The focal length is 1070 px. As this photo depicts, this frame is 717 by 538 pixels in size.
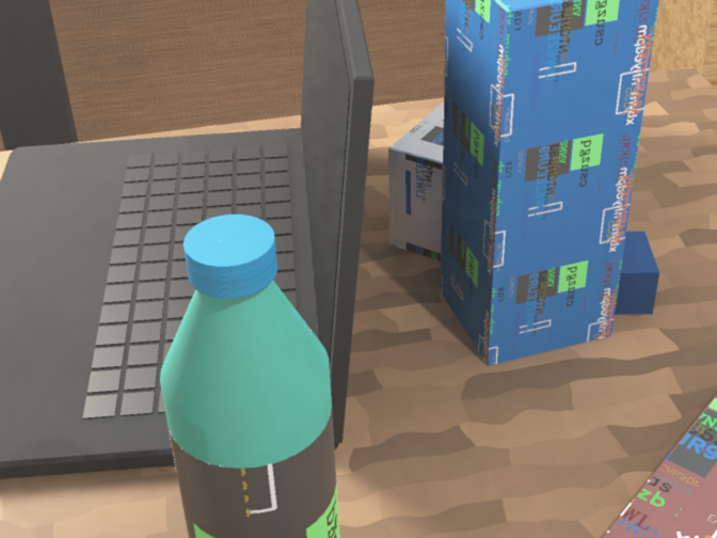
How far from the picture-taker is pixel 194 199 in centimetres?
70.2

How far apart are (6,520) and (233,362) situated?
209 millimetres

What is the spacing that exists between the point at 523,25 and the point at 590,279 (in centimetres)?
15.8

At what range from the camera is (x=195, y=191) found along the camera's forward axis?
2.327ft

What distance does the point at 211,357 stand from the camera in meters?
0.359

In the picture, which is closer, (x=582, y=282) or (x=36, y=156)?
(x=582, y=282)

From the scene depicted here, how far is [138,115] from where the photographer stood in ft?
9.077

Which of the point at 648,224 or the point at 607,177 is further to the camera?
the point at 648,224

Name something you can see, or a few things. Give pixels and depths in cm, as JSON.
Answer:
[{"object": "laptop", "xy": [117, 278], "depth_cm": 63.4}, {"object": "bottle", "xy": [248, 395], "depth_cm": 36.1}]

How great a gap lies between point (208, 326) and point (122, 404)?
0.207 metres

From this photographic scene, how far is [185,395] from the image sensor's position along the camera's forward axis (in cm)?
36.7

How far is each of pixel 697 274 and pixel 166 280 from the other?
314 millimetres

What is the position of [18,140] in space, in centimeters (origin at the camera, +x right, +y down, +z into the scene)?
(-60.5, -22.9, 189.8)

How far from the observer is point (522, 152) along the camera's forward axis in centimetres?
50.6

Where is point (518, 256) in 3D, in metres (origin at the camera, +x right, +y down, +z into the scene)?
(0.080, -0.006, 0.542)

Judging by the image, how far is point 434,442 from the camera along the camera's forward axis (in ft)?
1.760

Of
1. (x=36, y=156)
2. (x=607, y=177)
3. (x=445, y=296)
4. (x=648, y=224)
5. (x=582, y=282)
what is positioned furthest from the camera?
(x=36, y=156)

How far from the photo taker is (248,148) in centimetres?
75.3
